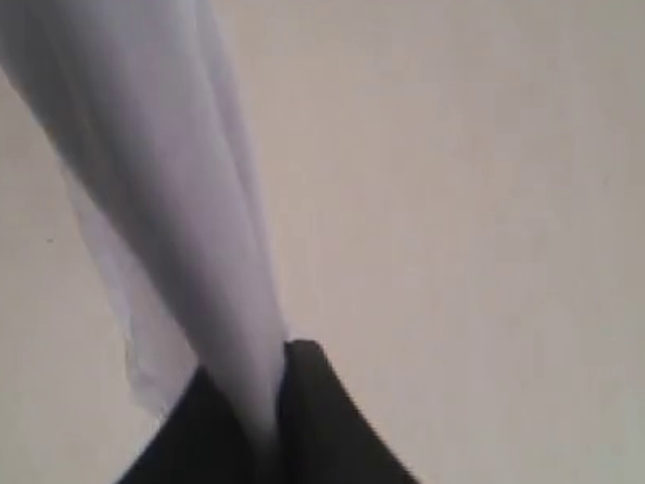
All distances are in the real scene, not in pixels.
Question: How long would a straight line from pixel (2,89) to pixel (405,289) be?
Answer: 21.4 cm

Question: Report the point-to-point distance between pixel (391,233) and pixel (491,5).
Answer: 12.7 cm

Question: Please compare pixel (2,89) and pixel (394,168) and say which is nearer to the camera.
Answer: pixel (2,89)

Question: depth of pixel (526,420)
Answer: 44.3 cm

Question: how far away is pixel (529,339) from pixel (394,168)
Answer: 12.1 cm

Question: From the camera, how far is pixel (391,233)?
Answer: 40.1 cm

Question: How much distance separates the camera from pixel (529,339)?
Answer: 43.8 cm

Question: Please report the distance between the lens and pixel (491,5).
Answer: 40.5 cm

